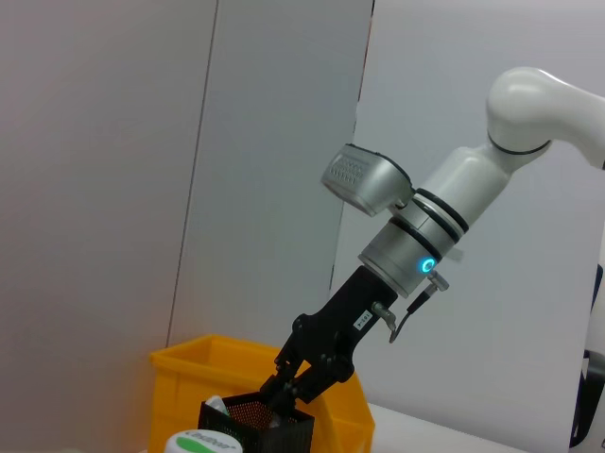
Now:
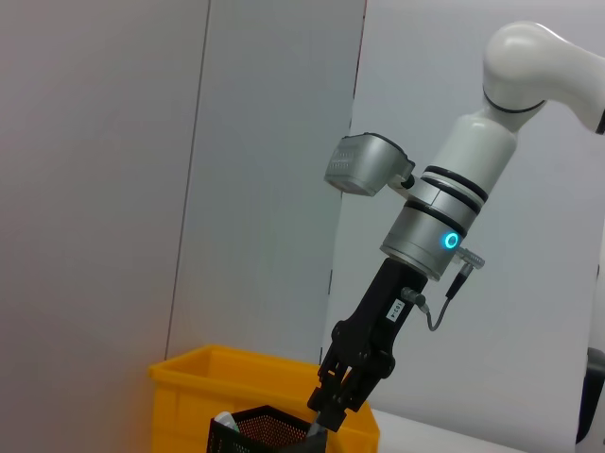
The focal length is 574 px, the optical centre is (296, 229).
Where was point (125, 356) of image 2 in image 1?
[128, 342]
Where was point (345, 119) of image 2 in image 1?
[348, 121]
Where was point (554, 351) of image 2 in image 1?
[549, 351]
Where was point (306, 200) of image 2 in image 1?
[309, 196]
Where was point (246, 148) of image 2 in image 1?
[251, 144]
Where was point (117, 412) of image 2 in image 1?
[119, 396]
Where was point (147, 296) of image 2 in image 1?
[151, 285]
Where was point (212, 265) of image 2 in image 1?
[214, 257]
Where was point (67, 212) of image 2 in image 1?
[75, 201]
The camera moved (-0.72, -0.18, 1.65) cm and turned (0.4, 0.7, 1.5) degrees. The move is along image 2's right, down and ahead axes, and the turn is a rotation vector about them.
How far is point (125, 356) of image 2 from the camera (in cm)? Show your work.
Match in image 1: (128, 342)
Lens distortion: small
With the camera's turn undone = (128, 342) rotated by (-0.4, -0.7, -1.5) degrees = (123, 351)
Shift in y = 351 − 356 = -5 px, too small to triangulate
Estimated depth ≈ 58.0 cm
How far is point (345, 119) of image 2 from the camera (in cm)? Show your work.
Match in image 1: (348, 121)
Lens distortion: small
With the camera's turn undone = (348, 121) rotated by (-0.4, -0.7, -1.5) degrees = (338, 124)
Shift in x = 338 − 345 = -7 px, too small to triangulate
Estimated depth ≈ 96.8 cm
